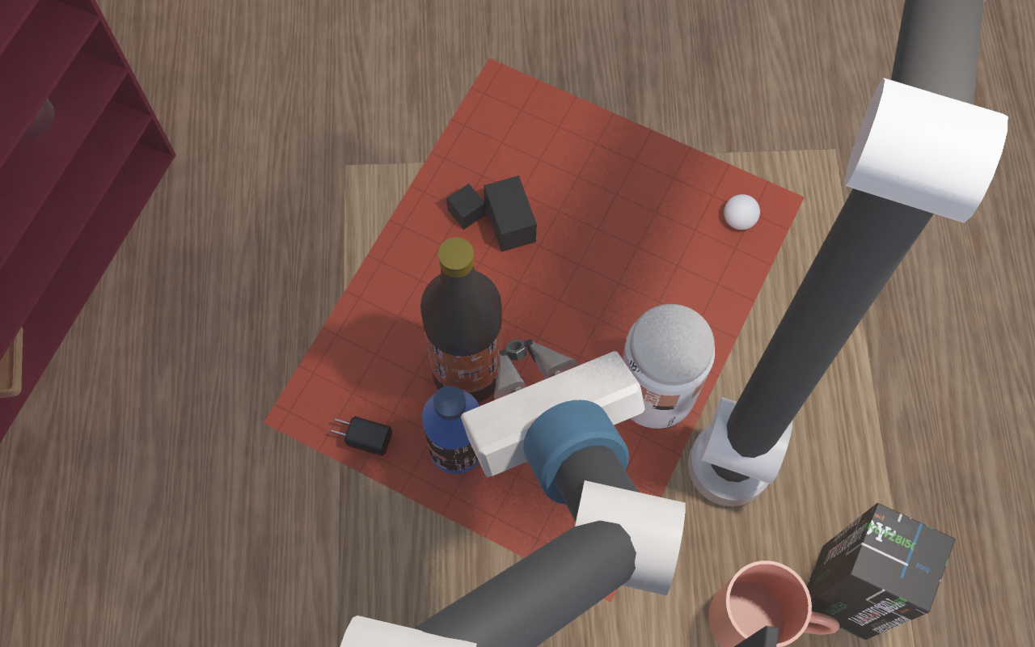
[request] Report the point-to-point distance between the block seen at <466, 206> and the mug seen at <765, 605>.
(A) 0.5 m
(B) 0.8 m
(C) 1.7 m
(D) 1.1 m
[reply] (A) 0.5 m
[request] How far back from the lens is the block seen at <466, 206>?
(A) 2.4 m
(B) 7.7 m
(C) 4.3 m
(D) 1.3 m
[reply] (D) 1.3 m
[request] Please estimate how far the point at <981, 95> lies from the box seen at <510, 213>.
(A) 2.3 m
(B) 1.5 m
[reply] (B) 1.5 m
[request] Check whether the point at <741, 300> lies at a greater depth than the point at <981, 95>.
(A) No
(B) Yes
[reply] (A) No
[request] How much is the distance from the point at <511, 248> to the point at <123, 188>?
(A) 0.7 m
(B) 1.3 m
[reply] (B) 1.3 m
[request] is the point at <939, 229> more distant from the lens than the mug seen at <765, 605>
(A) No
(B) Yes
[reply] (B) Yes
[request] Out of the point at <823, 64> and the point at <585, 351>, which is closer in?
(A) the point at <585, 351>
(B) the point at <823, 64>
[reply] (A) the point at <585, 351>
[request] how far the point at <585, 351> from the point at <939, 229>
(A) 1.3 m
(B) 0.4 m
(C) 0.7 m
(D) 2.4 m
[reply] (A) 1.3 m
